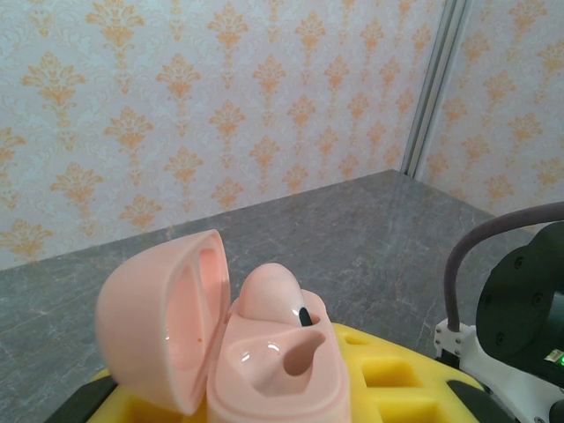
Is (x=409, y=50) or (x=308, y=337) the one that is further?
(x=409, y=50)

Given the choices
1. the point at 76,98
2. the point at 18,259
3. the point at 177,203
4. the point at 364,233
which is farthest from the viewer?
the point at 364,233

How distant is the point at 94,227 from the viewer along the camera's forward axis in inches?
18.81

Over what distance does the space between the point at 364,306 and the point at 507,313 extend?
10.76 inches

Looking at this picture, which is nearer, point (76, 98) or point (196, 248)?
point (196, 248)

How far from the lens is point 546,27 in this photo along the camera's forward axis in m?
0.583

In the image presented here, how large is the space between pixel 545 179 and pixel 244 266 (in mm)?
579

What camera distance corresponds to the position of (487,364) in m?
0.224

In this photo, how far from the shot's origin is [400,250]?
21.12 inches

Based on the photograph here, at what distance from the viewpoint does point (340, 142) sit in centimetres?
68.9

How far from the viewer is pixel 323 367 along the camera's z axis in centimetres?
6.4

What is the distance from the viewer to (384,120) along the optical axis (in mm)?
736

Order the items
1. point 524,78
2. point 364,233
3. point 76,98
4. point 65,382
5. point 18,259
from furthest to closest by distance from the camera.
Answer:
1. point 524,78
2. point 364,233
3. point 18,259
4. point 76,98
5. point 65,382

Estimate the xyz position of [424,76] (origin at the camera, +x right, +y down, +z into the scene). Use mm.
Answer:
(318, -295, 747)

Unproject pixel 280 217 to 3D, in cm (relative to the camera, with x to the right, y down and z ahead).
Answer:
(0.5, 0.8, 59.6)

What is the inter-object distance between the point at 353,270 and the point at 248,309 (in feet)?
1.387

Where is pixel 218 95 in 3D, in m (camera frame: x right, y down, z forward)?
(-0.086, -0.168, 0.498)

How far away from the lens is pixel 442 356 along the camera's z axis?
0.240 m

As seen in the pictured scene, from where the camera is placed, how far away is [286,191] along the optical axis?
662mm

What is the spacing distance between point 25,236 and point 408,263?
0.518 meters

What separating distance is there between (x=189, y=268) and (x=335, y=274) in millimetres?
419

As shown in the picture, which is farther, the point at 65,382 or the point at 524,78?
the point at 524,78

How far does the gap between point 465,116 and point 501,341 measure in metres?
0.687
